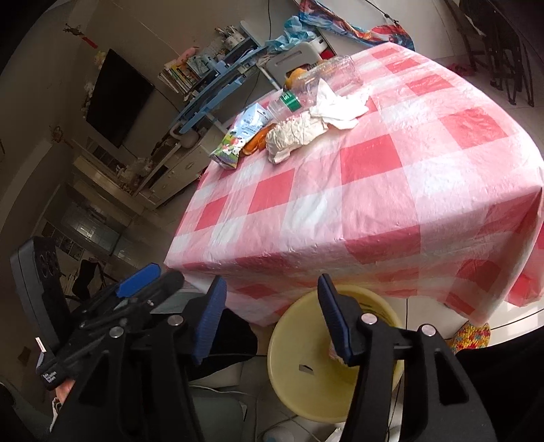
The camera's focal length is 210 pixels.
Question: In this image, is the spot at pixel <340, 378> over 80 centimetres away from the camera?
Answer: no

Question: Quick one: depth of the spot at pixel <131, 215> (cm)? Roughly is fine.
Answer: approximately 368 centimetres

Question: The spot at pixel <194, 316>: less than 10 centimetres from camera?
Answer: yes

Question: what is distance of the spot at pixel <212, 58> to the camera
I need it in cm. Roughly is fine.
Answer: approximately 111 centimetres

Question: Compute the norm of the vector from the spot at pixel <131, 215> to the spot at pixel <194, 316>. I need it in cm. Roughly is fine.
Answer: approximately 465 centimetres

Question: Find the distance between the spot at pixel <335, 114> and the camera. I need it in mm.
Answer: approximately 206 millimetres

